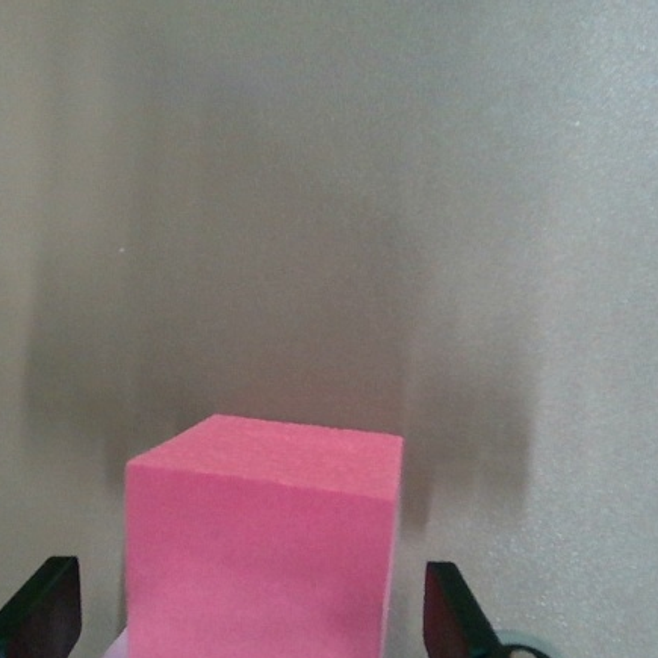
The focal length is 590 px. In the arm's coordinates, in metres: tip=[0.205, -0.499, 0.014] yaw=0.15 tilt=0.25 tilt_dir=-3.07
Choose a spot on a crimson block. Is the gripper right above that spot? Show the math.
Crimson block: pixel (257, 569)
Where the gripper would land: (253, 591)
Offset right in the picture ≈ 0.015 m
Offset up in the picture ≈ 0.024 m
Picture right, in the arm's axes = (cos(yaw), sin(yaw)) = (cos(0.15), sin(0.15)) = (0.989, 0.149)
Picture up, in the arm's axes = (-sin(yaw), cos(yaw)) = (-0.149, 0.989)
Move = offset right · picture right + offset up · picture up = 0.015 · (0.989, 0.149) + 0.024 · (-0.149, 0.989) = (0.011, 0.026) m
Target = tip + move = (0.205, -0.499) + (0.011, 0.026) = (0.216, -0.473) m
Length of the move = √(0.011² + 0.026²) = 0.028 m
Lined up (within 0.02 m)? 0.028 ≥ 0.02, so no
